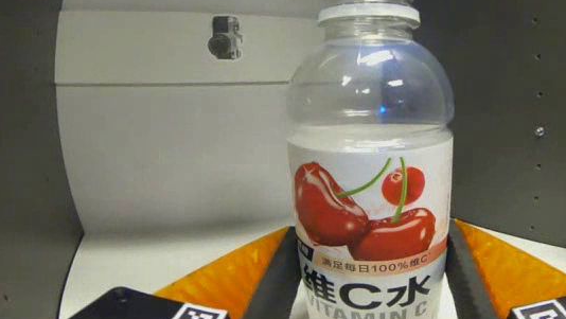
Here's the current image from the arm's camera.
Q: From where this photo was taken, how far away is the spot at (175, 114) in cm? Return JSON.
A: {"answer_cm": 33.1}
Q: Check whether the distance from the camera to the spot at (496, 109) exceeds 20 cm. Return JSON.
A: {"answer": true}
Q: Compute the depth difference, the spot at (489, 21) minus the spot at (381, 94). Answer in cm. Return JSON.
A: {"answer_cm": 12.9}
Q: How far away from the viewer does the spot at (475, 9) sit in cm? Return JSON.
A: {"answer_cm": 24.3}
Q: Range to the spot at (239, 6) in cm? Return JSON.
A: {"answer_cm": 32.6}
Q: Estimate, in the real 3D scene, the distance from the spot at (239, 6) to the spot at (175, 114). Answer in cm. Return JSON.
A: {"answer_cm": 14.5}
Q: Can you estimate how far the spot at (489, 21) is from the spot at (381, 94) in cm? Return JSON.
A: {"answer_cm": 22.5}
